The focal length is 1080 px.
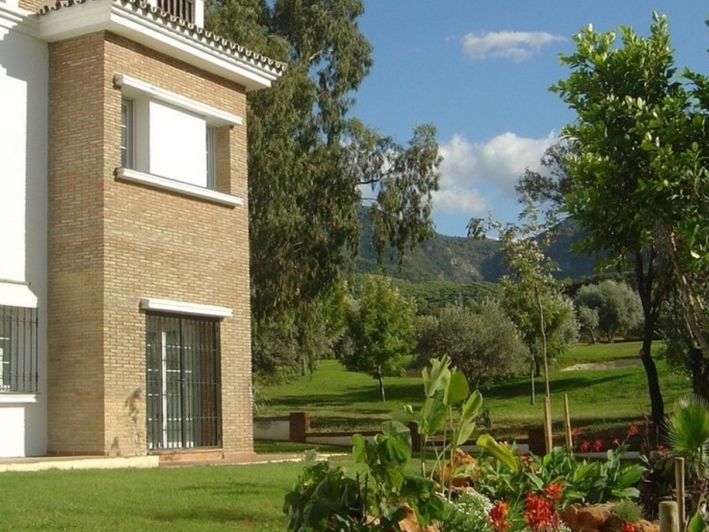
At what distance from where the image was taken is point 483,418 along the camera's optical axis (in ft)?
112

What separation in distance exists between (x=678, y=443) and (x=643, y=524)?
203 centimetres

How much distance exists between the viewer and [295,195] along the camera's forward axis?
30419 millimetres

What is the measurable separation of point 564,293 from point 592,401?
7410 mm

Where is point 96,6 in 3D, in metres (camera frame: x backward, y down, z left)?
(-17.28, -4.22, 4.20)

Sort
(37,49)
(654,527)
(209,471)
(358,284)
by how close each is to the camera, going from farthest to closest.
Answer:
(358,284) → (37,49) → (209,471) → (654,527)

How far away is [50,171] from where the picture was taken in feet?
58.9

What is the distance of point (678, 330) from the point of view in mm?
30990

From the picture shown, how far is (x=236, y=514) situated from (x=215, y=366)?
972 cm

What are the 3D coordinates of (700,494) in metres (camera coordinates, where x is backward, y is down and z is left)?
(-10.44, 2.16, -3.27)

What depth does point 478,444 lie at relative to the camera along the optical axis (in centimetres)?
1062

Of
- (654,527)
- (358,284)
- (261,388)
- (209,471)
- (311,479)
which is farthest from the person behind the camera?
(358,284)

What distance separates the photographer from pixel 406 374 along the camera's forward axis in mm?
62545

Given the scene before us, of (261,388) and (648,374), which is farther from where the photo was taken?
(261,388)

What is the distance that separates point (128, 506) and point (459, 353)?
1171 inches

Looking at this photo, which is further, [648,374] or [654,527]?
[648,374]

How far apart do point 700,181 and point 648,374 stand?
78.5ft

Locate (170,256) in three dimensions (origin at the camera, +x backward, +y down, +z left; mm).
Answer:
(-18784, -169, 3214)

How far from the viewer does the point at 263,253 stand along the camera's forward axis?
98.3ft

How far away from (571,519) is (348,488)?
3223 millimetres

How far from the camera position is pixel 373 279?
54.4 metres

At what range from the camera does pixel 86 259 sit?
57.3 ft

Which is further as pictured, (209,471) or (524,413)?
(524,413)
